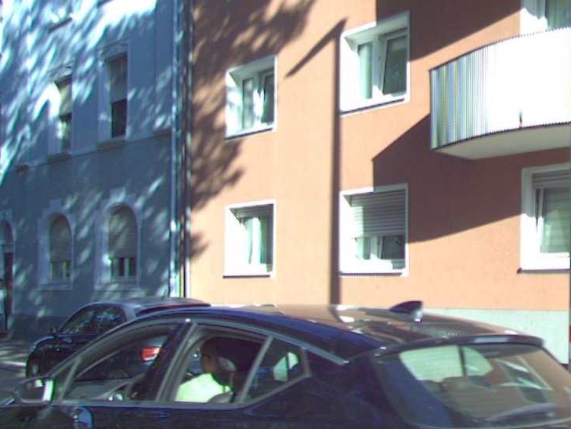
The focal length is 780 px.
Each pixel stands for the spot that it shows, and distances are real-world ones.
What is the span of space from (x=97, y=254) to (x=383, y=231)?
391 inches

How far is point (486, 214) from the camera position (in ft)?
35.3

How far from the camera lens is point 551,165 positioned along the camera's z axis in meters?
9.99

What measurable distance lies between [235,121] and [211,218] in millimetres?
1928

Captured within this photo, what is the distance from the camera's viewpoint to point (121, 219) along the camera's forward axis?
788 inches

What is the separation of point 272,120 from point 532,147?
5.97 metres

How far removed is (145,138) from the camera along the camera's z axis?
1884 cm

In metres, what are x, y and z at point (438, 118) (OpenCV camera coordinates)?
(2.05, -1.25, 10.35)

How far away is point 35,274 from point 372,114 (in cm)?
1372

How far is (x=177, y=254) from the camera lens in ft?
57.2

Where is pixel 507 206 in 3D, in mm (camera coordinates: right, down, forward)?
(3053, -117, 10462)

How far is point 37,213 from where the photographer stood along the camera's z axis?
922 inches

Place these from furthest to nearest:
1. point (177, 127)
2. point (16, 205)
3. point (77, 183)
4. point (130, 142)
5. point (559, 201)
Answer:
1. point (16, 205)
2. point (77, 183)
3. point (130, 142)
4. point (177, 127)
5. point (559, 201)

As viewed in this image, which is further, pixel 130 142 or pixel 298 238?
pixel 130 142

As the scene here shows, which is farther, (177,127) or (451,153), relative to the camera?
(177,127)

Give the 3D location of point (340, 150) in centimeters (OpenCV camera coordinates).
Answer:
(95, -105, 1331)

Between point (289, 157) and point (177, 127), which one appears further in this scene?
point (177, 127)

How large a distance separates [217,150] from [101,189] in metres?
5.16

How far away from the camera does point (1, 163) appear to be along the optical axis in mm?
25701

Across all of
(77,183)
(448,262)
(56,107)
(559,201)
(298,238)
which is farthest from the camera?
(56,107)

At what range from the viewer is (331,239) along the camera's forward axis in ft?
43.8

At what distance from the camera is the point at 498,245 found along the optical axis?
1053 centimetres

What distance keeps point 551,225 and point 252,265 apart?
6.67 meters
